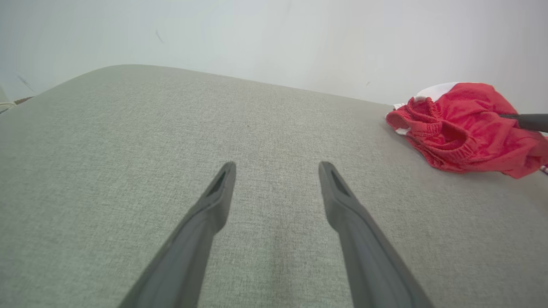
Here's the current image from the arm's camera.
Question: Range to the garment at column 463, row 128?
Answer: Approximately 22.2 cm.

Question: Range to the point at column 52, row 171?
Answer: Approximately 16.5 cm.

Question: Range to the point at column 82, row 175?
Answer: Approximately 16.6 cm.

